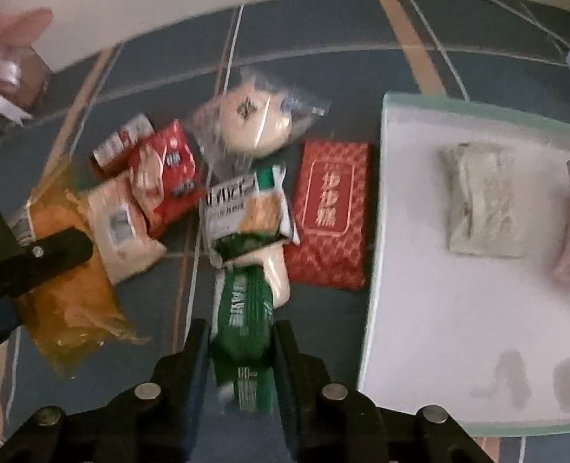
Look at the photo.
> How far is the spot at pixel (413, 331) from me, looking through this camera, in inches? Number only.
7.8
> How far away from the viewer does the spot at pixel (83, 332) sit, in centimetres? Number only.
13.1
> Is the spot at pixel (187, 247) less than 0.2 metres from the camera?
no
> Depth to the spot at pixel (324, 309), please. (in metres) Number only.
0.215
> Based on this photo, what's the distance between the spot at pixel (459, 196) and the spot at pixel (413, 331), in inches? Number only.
3.8
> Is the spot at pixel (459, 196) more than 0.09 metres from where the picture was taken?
yes
